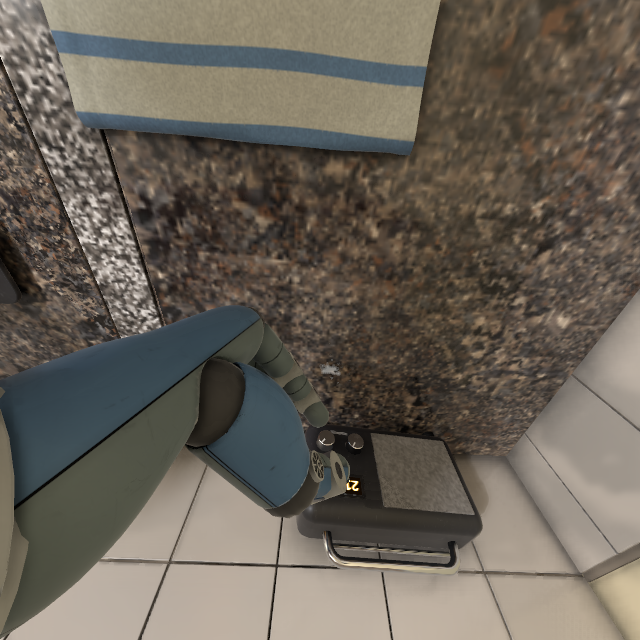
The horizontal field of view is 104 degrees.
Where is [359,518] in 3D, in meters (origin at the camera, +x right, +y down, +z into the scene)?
(0.051, 0.258, 0.322)

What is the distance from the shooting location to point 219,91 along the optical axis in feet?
0.70

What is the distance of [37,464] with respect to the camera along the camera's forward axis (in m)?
0.05

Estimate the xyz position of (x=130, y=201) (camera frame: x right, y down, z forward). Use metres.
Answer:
(-0.204, -0.127, 0.266)

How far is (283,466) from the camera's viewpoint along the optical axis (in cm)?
12.2

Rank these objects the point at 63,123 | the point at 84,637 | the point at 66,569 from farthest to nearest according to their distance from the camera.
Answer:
the point at 84,637 > the point at 63,123 > the point at 66,569

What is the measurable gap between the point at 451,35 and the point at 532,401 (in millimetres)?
501

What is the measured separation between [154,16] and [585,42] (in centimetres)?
34.5

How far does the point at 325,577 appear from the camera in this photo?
34.3 cm

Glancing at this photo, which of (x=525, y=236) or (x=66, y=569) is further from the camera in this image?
(x=525, y=236)

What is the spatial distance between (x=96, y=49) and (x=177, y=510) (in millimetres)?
563

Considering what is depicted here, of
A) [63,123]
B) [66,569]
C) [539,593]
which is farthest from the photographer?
[539,593]

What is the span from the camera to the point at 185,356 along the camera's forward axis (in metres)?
0.10

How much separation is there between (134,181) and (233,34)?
0.527 feet

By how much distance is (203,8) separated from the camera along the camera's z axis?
7.41 inches

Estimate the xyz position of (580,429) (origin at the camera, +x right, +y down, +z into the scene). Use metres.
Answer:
(0.392, 0.165, 0.373)

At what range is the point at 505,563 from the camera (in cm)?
36.8

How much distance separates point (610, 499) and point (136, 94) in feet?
2.33

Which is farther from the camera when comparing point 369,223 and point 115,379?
point 369,223

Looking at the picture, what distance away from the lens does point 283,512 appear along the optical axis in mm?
133

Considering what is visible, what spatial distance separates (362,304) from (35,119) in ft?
1.23

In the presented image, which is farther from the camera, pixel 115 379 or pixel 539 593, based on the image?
pixel 539 593

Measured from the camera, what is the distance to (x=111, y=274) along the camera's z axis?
309 mm
